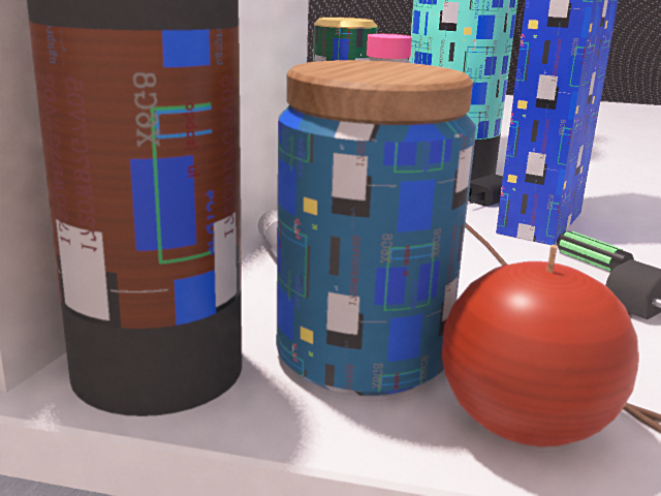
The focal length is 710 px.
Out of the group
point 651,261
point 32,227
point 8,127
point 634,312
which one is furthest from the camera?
point 651,261

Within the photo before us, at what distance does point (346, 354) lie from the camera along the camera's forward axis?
0.960 feet

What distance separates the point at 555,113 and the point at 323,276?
9.86 inches

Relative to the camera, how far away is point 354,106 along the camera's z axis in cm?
25.9

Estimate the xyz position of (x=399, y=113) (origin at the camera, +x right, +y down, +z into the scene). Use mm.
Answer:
(25, -49, 259)

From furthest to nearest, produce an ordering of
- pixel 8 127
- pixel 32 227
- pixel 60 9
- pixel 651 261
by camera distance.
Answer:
pixel 651 261
pixel 32 227
pixel 8 127
pixel 60 9

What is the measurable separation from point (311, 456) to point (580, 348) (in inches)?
4.17

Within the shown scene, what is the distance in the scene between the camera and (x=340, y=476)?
25.8cm

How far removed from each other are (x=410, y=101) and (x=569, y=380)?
0.372 feet

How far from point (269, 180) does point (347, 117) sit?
0.26m

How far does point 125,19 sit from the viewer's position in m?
0.23

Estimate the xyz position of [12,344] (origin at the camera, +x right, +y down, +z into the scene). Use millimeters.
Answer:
(-134, 41, 297)

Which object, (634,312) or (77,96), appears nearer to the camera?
(77,96)

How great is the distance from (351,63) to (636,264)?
204 mm

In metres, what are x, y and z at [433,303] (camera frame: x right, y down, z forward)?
(0.043, 0.023, 0.293)

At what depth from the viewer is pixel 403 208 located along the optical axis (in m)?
0.27

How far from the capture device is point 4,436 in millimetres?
284

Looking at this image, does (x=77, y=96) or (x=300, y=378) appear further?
(x=300, y=378)

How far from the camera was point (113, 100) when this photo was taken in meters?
0.24

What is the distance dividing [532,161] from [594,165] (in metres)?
0.26

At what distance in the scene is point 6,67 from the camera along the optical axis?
270 mm

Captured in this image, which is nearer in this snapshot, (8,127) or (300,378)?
(8,127)

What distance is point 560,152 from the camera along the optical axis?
1.527 feet
